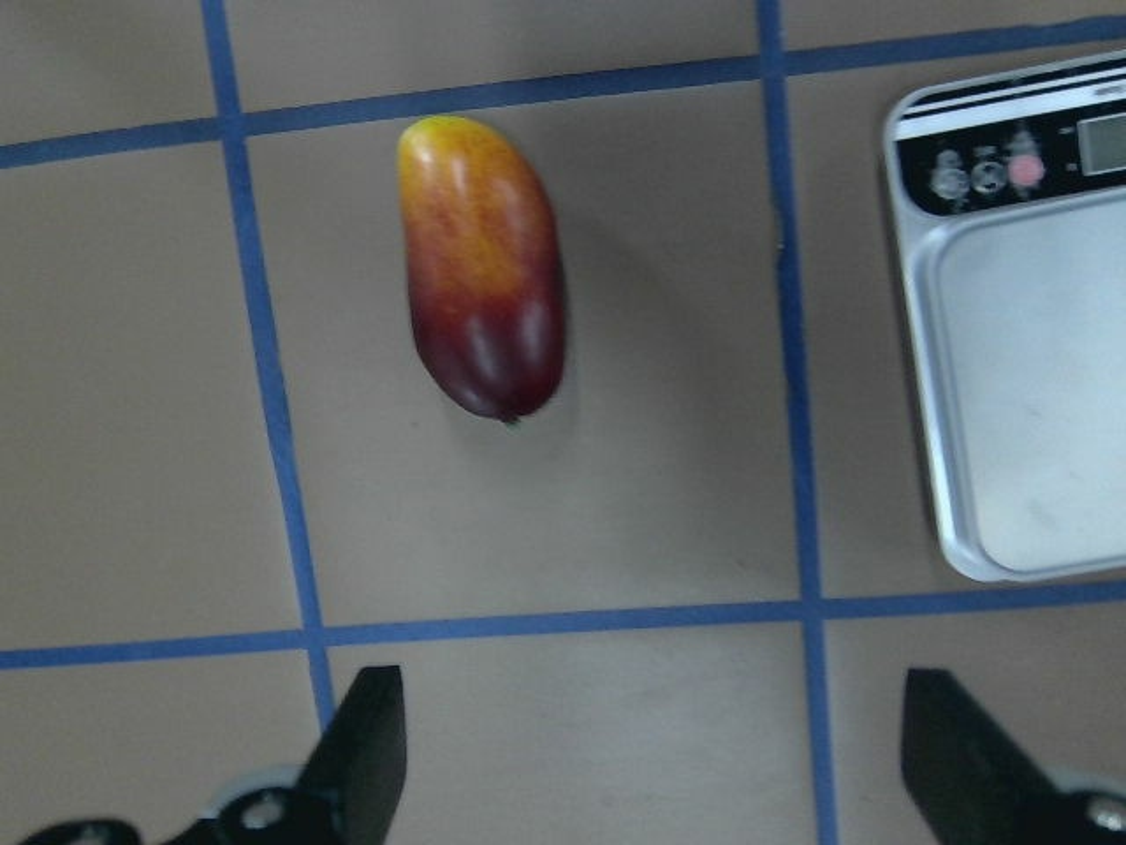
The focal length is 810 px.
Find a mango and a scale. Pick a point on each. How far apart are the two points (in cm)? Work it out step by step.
Mango: at (484, 266), depth ≈ 30.8 cm
Scale: at (1040, 407), depth ≈ 33.2 cm
Gap in the image plane ≈ 23.0 cm
Depth gap = 33.2 - 30.8 = 2.4 cm
Total distance = √(gap in the image plane² + depth gap²) = √(23.0² + 2.4²) = 23.1 cm
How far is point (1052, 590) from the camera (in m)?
0.355
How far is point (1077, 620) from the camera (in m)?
0.356
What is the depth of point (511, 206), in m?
0.311
